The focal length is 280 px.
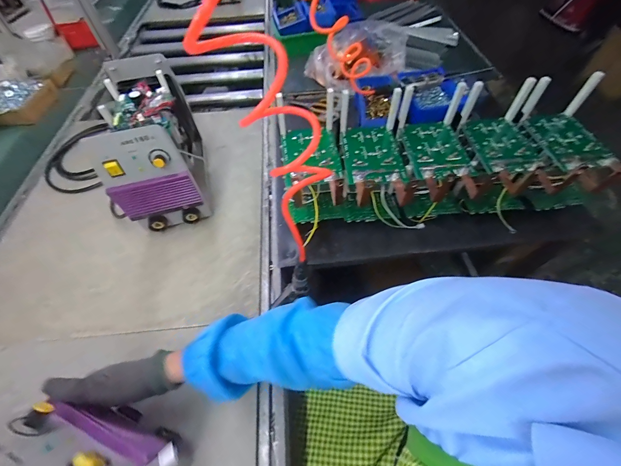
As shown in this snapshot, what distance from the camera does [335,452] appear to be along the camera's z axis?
1.528 feet

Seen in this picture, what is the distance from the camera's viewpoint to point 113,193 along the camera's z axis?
506 mm

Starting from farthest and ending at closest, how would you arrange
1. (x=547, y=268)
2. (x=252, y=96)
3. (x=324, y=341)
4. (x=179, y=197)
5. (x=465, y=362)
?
(x=547, y=268) → (x=252, y=96) → (x=179, y=197) → (x=324, y=341) → (x=465, y=362)

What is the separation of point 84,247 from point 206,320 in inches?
13.16

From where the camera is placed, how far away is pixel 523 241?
1.883 ft

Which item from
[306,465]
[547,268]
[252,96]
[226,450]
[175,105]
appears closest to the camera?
[226,450]

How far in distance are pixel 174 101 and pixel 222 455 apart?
2.343 feet

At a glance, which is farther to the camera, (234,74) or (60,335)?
(234,74)

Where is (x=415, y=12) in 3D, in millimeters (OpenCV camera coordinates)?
(465, -974, 1214)

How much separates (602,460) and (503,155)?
20.82 inches

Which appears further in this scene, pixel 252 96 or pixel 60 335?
pixel 252 96

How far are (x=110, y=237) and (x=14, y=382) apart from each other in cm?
28.7

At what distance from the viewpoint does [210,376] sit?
34.4cm

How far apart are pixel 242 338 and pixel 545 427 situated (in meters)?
0.32

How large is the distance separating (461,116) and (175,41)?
1229 mm

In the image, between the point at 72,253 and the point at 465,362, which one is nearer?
the point at 465,362

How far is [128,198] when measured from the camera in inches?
20.46

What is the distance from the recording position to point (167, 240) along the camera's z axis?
0.62m

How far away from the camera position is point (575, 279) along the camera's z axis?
1336mm

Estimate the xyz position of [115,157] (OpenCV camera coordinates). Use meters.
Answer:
(-0.337, -0.130, 0.477)

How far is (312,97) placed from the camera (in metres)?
0.86

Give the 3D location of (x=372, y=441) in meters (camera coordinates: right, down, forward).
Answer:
(0.103, 0.347, 0.457)

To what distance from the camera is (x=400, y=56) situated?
0.83 meters
